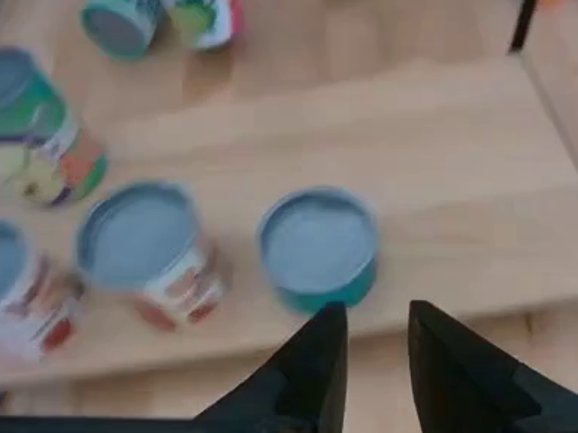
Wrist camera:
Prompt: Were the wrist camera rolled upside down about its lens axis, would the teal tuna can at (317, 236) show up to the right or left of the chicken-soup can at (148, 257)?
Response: left

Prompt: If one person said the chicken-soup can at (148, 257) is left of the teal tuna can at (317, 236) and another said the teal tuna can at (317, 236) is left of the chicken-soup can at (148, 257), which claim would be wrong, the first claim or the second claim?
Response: the second claim

